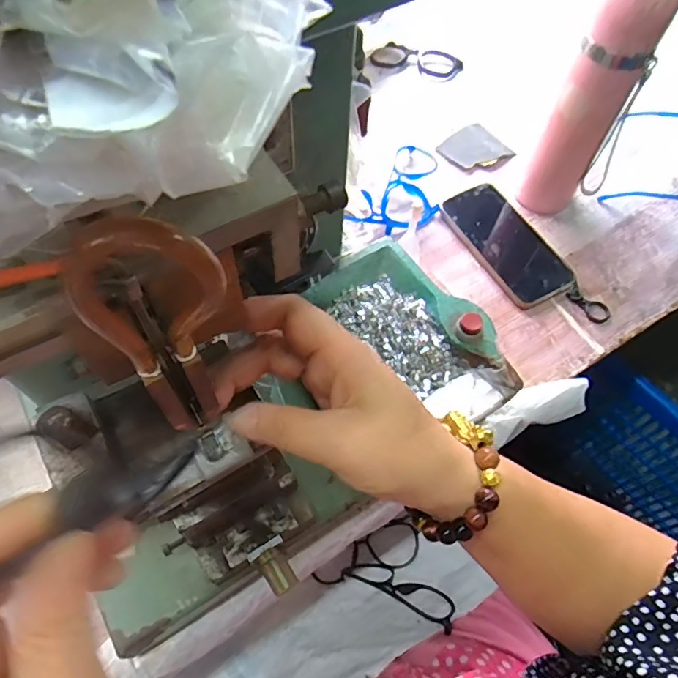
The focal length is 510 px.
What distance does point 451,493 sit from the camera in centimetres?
25.3

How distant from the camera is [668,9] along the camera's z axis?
1.344 ft

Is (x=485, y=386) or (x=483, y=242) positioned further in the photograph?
(x=483, y=242)

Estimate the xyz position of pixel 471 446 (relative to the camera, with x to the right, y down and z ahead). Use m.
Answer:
(0.069, 0.056, 0.268)

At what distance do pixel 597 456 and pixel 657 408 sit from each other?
0.295 m

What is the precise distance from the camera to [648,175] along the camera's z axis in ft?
2.193

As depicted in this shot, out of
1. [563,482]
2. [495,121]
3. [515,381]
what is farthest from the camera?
[563,482]

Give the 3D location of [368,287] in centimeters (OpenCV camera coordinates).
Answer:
(2.7, -4.7, 47.2)

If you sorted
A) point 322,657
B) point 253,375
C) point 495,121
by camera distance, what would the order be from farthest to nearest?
1. point 495,121
2. point 322,657
3. point 253,375

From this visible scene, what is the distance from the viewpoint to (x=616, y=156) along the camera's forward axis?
68.3 centimetres

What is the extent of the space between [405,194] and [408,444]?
43.7cm

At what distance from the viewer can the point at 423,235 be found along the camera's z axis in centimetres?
59.3

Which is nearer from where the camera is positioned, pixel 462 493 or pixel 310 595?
pixel 462 493

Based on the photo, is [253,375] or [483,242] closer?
[253,375]

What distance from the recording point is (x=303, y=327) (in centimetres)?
25.3

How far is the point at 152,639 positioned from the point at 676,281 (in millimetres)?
610

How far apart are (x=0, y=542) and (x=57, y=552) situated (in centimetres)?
1.5

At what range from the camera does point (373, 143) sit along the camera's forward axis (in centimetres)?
68.3

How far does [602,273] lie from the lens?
573 millimetres

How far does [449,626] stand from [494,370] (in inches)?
10.14

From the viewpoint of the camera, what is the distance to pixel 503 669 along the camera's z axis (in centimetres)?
43.3

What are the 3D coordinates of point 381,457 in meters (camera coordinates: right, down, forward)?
(0.020, 0.055, 0.235)

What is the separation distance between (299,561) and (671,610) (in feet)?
0.839
